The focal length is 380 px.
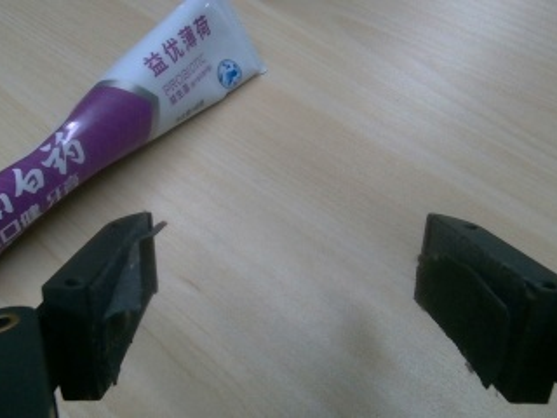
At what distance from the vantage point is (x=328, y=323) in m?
0.130

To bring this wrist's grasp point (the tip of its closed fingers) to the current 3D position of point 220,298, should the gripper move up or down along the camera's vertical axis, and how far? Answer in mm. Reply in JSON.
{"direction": "down", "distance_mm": 25}

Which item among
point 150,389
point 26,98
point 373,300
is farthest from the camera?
point 26,98

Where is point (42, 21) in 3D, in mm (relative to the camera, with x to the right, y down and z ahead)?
(-125, -100, 191)

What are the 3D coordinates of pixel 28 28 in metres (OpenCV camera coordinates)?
(-0.131, -0.095, 0.188)

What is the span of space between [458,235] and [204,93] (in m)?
0.114

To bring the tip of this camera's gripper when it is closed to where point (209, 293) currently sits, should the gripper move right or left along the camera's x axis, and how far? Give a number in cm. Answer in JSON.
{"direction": "left", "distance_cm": 2.5}

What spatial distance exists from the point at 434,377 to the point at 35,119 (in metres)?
0.187

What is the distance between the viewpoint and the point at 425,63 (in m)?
0.198

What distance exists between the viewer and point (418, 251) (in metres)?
0.146

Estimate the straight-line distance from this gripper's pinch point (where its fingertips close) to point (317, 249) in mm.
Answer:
34

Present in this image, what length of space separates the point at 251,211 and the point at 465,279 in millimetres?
84

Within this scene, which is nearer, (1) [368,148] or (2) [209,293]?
(2) [209,293]

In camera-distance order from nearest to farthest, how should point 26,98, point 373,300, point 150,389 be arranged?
point 150,389
point 373,300
point 26,98

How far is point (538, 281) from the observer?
2.65 inches

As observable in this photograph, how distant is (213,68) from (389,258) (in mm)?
105

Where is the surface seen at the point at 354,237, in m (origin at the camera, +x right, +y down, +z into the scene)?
(0.028, 0.011, 0.146)

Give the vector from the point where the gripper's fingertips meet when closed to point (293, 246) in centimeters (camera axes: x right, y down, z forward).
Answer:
(0.5, 0.7, 2.9)

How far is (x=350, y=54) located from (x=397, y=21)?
41 millimetres

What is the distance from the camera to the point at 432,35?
0.209m

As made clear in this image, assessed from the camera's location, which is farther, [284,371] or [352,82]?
[352,82]

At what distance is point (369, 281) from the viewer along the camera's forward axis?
0.455 ft

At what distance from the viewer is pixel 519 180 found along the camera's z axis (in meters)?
0.166

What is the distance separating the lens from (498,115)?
0.602 ft

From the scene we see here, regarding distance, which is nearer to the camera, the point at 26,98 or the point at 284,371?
the point at 284,371

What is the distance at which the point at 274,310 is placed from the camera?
0.426ft

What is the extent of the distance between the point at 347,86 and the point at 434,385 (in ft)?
0.433
